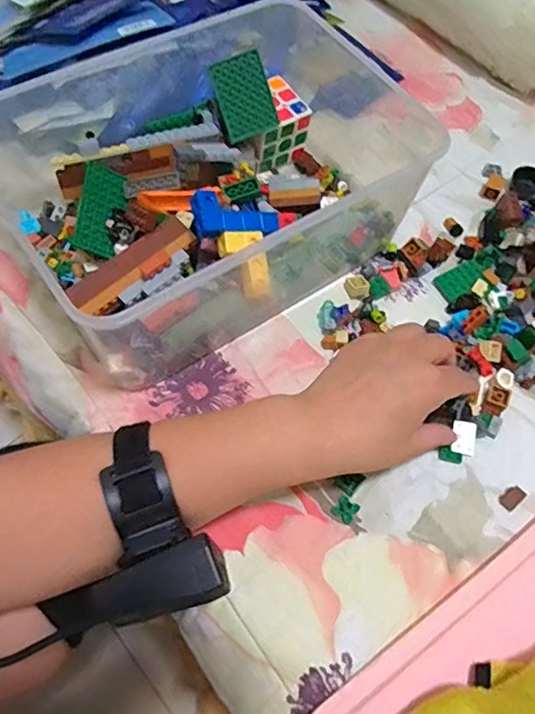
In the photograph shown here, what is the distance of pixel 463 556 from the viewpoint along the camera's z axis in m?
0.36

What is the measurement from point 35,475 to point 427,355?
9.85 inches

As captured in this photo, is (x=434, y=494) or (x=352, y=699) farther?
(x=434, y=494)

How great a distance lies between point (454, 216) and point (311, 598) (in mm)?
378

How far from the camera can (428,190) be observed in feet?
1.75

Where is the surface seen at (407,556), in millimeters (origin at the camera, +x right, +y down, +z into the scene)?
(96, 137, 363)

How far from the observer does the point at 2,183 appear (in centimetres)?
48.8

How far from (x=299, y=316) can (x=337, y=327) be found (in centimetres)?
3.4

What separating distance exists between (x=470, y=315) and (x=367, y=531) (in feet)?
0.67

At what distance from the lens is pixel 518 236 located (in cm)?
49.9

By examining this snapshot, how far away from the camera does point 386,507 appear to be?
1.235 ft

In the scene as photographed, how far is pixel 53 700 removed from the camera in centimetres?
70.9

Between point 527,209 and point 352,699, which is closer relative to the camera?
point 352,699

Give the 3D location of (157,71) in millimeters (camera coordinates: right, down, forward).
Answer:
(-102, -264, 488)

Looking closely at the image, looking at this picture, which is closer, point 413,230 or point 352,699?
point 352,699

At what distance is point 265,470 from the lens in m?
0.31

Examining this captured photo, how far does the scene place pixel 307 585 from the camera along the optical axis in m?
0.35

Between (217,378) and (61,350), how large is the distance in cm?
12.7

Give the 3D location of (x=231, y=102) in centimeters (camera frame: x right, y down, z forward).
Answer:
(-3.1, -22.1, 45.9)

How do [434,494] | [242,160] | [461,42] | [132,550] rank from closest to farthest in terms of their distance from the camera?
[132,550]
[434,494]
[242,160]
[461,42]

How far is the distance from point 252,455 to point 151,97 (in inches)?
14.40

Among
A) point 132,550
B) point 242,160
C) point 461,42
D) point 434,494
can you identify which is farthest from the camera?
point 461,42

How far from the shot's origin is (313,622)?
1.132 feet
